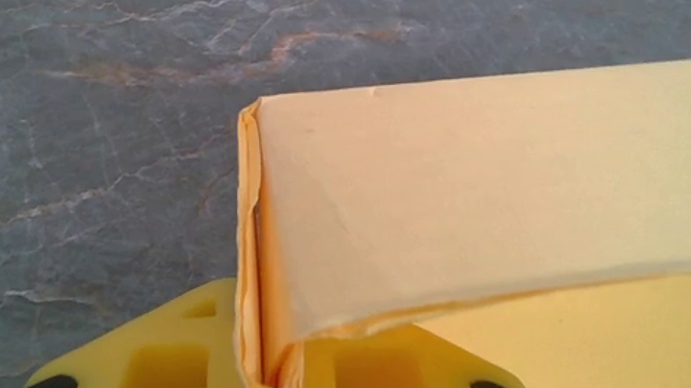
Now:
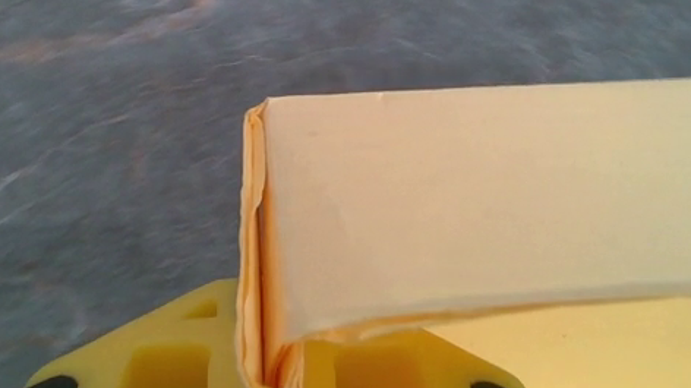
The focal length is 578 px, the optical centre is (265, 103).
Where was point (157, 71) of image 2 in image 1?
[230, 116]
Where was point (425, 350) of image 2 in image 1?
on the gripper
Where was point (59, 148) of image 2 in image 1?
[133, 174]
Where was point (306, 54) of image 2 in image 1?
hidden
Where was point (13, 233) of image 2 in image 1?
[82, 251]
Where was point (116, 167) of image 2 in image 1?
[185, 203]
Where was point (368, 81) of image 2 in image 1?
hidden
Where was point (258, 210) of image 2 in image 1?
on the gripper
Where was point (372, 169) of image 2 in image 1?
moved
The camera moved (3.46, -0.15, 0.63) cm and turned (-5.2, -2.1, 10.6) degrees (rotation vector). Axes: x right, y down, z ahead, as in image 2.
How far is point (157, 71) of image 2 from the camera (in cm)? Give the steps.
In image 1: (230, 116)
Lens distortion: small
Without the rotation = (230, 116) rotated by (5.2, 2.1, -10.6) degrees = (249, 68)
Shift in x = 249 - 157 = 92 px
Pixels from centre = 249 - 265 = -16 px
Depth = (focal length * move right - pixels from centre * move ahead) / shift = (578 * 3.46 - (-16) * 0.63) / 92 = (1999.88 - (-10.08)) / 92 = 2009.96 / 92 = 21.8 cm
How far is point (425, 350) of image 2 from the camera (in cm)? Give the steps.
In image 1: it moves with the camera, so can't triangulate
Estimated depth ≈ 6.8 cm
